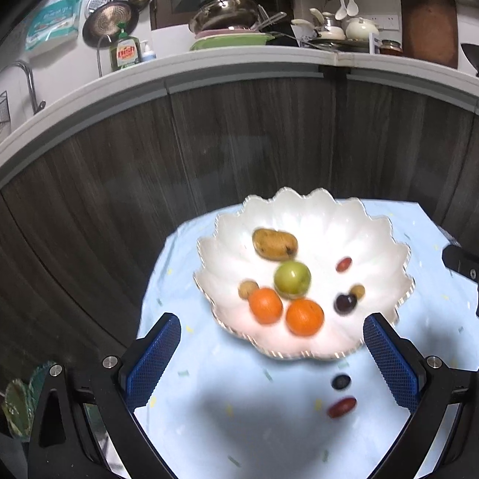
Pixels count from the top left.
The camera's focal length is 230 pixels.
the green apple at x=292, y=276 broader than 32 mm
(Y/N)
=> Y.
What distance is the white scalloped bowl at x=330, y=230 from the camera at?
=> 370 mm.
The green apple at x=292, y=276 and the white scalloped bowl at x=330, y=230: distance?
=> 139 mm.
